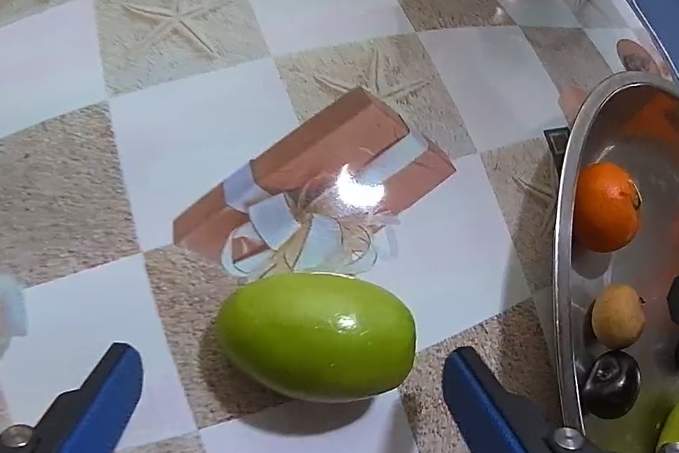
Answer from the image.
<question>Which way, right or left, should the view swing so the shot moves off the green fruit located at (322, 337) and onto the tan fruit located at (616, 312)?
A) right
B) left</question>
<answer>A)</answer>
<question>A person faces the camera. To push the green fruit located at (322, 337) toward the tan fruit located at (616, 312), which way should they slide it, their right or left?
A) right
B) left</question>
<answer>B)</answer>
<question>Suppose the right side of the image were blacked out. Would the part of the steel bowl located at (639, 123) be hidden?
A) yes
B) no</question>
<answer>A)</answer>
